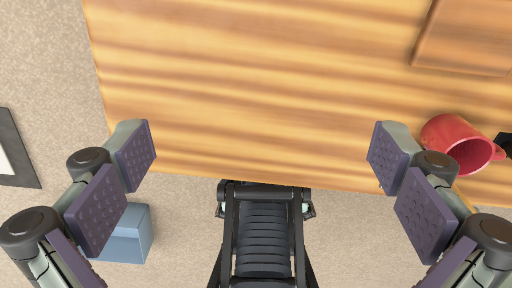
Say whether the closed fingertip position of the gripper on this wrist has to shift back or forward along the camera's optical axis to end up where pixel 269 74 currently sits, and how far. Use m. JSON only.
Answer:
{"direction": "forward", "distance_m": 0.255}

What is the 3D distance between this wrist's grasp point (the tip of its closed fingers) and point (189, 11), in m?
0.279

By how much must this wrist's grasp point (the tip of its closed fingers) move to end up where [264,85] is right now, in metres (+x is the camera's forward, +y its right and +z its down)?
(0.264, 0.010, -0.080)

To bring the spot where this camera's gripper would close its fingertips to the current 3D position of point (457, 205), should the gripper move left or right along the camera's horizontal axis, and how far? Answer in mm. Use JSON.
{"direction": "right", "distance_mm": 61}

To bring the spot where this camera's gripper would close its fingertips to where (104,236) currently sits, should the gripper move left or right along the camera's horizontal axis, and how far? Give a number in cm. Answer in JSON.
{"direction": "left", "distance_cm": 5.6}

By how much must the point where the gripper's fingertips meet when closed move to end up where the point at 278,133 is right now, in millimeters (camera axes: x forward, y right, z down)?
(308, 33, -14)

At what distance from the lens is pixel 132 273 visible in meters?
2.018

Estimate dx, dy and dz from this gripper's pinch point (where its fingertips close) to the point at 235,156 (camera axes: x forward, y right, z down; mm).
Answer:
(336, -36, 24)

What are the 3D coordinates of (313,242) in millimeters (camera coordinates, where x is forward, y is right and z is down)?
(1771, 358, 613)

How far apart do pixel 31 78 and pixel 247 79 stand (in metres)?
1.256

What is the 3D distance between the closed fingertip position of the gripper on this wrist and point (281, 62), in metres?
0.269

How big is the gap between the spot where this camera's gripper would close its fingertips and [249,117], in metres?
0.296

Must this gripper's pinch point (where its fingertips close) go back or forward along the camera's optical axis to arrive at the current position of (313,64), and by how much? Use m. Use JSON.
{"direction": "forward", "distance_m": 0.245}

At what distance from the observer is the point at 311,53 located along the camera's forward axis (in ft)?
1.236

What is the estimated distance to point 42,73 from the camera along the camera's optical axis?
1.195 meters

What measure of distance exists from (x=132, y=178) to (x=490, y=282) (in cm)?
12.6

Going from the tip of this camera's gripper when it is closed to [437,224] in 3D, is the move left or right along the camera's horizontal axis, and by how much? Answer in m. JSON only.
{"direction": "right", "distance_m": 0.053}

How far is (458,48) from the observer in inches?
13.81

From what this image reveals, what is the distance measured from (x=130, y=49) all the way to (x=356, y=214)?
153.8 centimetres

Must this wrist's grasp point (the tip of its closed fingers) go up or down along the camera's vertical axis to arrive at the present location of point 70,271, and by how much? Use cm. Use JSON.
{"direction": "down", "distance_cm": 3.4}
